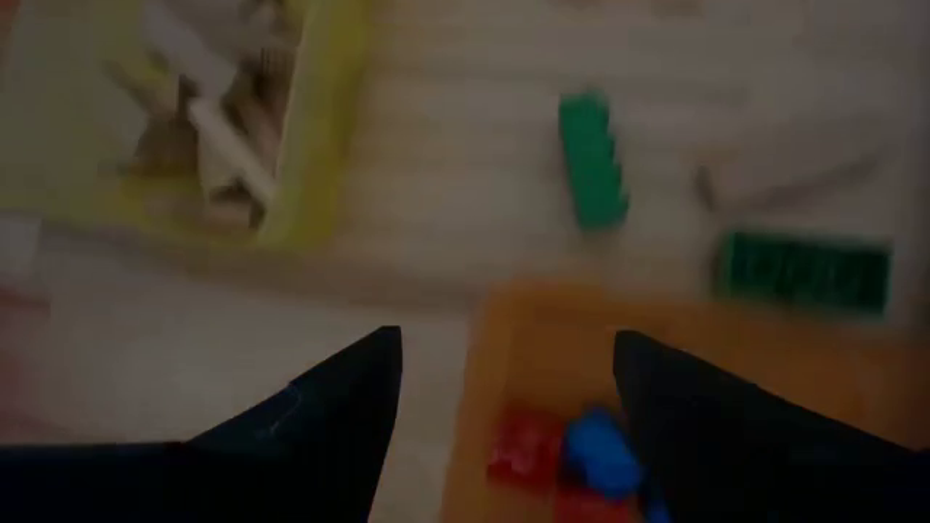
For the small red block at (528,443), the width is 3 cm.
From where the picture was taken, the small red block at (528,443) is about 23 cm away.
